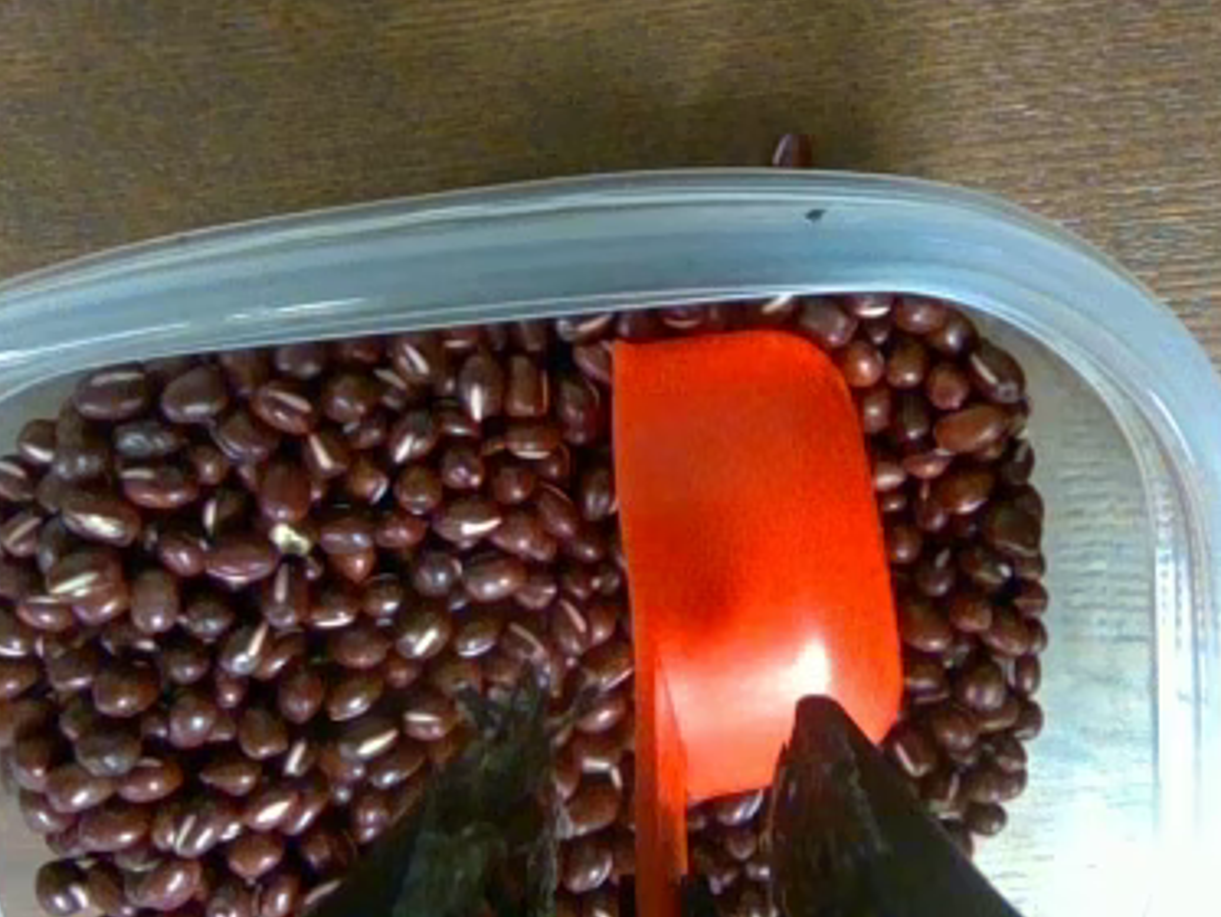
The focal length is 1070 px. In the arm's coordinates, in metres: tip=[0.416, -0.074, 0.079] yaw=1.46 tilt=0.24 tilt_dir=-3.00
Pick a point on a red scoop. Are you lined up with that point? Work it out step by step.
Red scoop: pixel (747, 538)
Spot straight below the gripper: (687, 658)
Error right in the image ≈ 0.007 m
Error up in the image ≈ 0.012 m
Image right, in the arm's axes = (cos(yaw), sin(yaw)) = (cos(1.46), sin(1.46)) = (0.111, 0.994)
Image up, in the arm's axes = (-sin(yaw), cos(yaw)) = (-0.994, 0.111)
Move = error right × image right + error up × image up = 0.007 × (0.111, 0.994) + 0.012 × (-0.994, 0.111) = (-0.011, 0.008) m
Target = tip + move = (0.416, -0.074) + (-0.011, 0.008) = (0.405, -0.066) m
Length of the move = √((-0.011)² + 0.008²) = 0.014 m
Lined up (within 0.02 m)? 0.014 < 0.02, so yes
